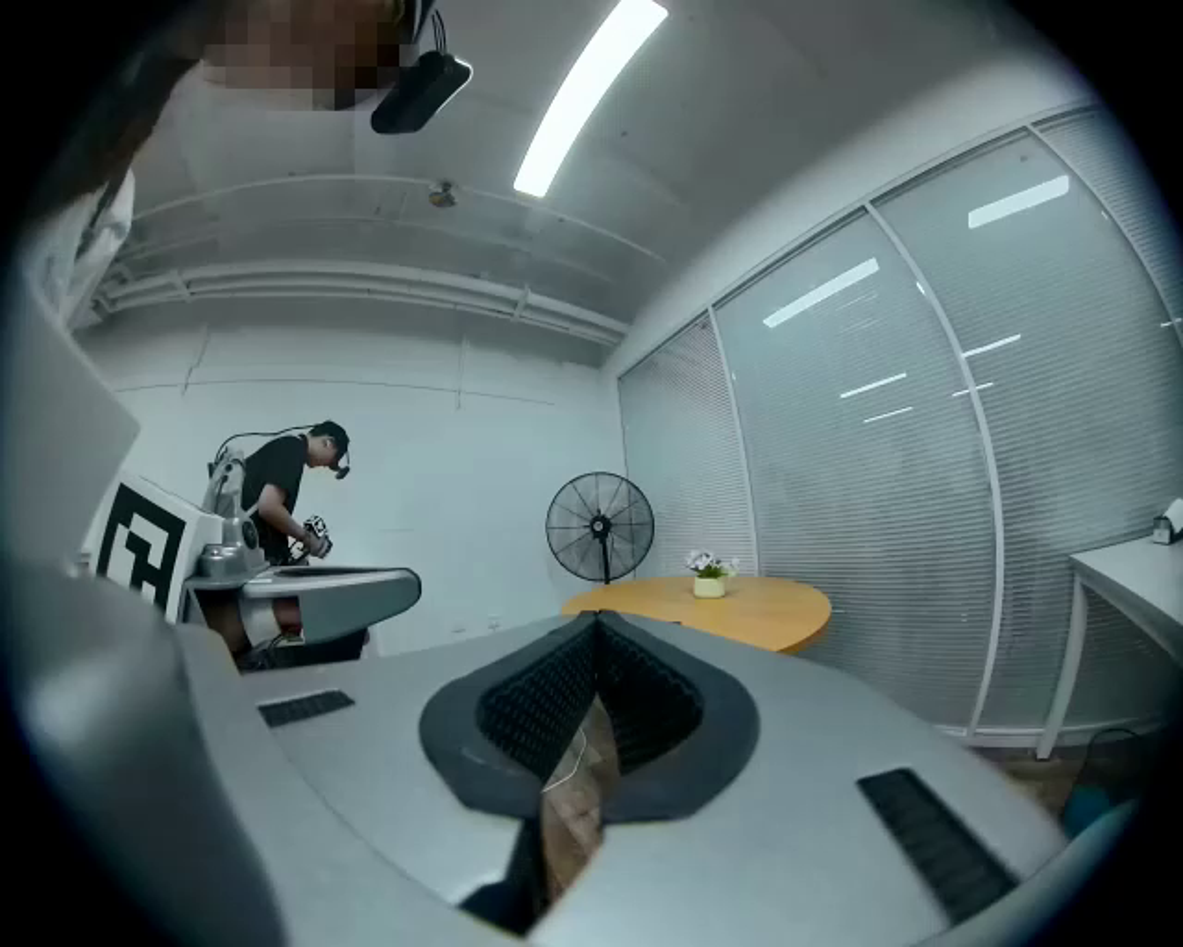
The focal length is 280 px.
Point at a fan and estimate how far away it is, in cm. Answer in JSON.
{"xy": [597, 520], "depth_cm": 201.4}
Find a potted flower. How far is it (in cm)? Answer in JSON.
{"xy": [708, 570], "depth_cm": 102.4}
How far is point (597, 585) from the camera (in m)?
2.268
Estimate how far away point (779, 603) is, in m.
0.805
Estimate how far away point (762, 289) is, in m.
1.293
